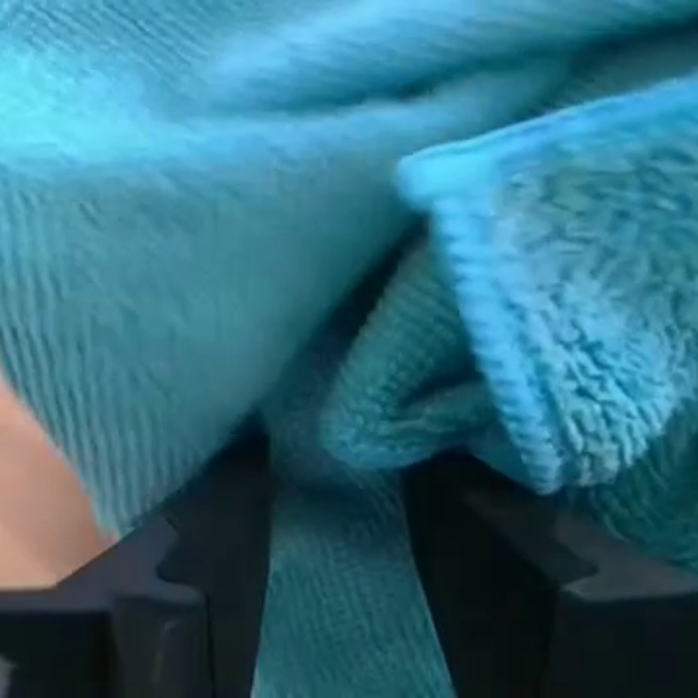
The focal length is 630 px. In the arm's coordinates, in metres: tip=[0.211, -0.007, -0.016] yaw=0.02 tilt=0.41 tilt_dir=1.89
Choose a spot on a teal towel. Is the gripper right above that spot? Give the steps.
Teal towel: at (330, 524)
Going straight down, the gripper lands at: (339, 459)
Error right in the image ≈ -0.001 m
Error up in the image ≈ -0.009 m
Image right, in the arm's axes = (cos(yaw), sin(yaw)) = (cos(0.02), sin(0.02)) = (1.000, 0.020)
Image up, in the arm's axes = (-sin(yaw), cos(yaw)) = (-0.020, 1.000)
Move = error right × image right + error up × image up = -0.001 × (1.000, 0.020) + (-0.009) × (-0.020, 1.000) = (-0.001, -0.009) m
Target = tip + move = (0.211, -0.007) + (-0.001, -0.009) = (0.210, -0.016) m
Distance to move = √((-0.001)² + (-0.009)²) = 0.009 m
Lined up (within 0.02 m)? 0.009 < 0.02, so yes
